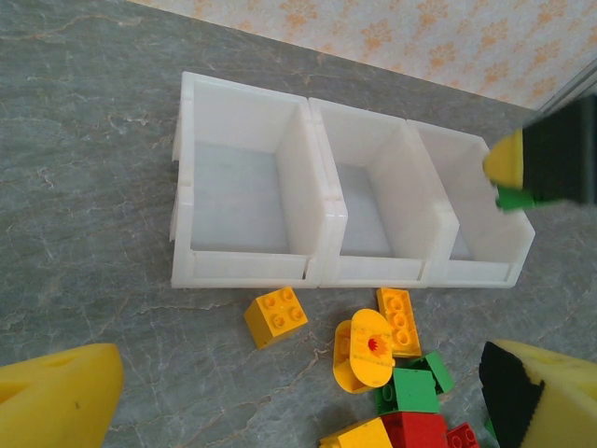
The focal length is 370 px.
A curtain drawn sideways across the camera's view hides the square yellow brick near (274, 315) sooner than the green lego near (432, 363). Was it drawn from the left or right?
left
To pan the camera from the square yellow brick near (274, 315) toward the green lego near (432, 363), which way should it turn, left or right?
right
